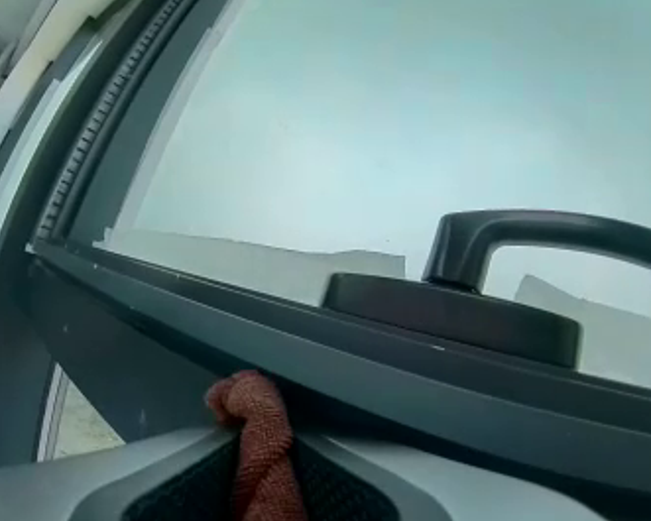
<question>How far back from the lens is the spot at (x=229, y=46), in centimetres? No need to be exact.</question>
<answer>36 cm</answer>
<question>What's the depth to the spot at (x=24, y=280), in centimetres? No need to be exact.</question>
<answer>25 cm</answer>
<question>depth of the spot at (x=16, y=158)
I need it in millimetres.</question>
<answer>1164 mm</answer>
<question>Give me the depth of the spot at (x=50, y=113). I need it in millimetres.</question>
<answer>1076 mm</answer>
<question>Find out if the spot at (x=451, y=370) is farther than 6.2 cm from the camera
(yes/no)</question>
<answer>yes</answer>
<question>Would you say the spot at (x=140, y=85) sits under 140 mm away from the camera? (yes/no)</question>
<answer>no</answer>
